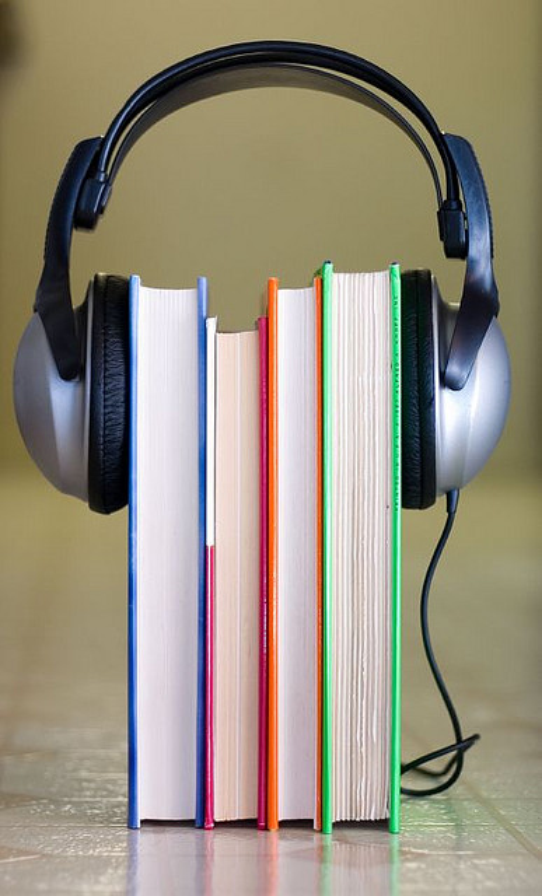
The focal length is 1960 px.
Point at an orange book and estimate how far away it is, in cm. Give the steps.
Position in the image: (272, 571)
Edges: (272, 277), (272, 828)
Apparent size = 828 - 277 = 551 px
Real size ≈ 21.7 cm
Distance = focal length · real size / apparent size = 1960 · 21.7 / 551 = 77.2 cm
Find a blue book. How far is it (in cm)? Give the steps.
Position in the image: (165, 555)
Edges: (165, 290), (165, 819)
Apparent size = 819 - 290 = 529 px
Real size ≈ 21.0 cm
Distance = focal length · real size / apparent size = 1960 · 21.0 / 529 = 77.8 cm
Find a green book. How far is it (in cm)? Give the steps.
Position in the image: (360, 548)
Edges: (360, 275), (360, 816)
Apparent size = 816 - 275 = 541 px
Real size ≈ 21.4 cm
Distance = focal length · real size / apparent size = 1960 · 21.4 / 541 = 77.5 cm
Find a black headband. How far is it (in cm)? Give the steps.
Position in the image: (224, 79)
Edges: (65, 171), (481, 184)
Apparent size = √((481 - 65)² + (184 - 171)²) = 416 px
Real size ≈ 16.7 cm
Distance = focal length · real size / apparent size = 1960 · 16.7 / 416 = 78.7 cm
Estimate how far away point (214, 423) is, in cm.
78.1
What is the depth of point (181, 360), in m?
0.779
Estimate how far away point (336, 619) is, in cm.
77.8
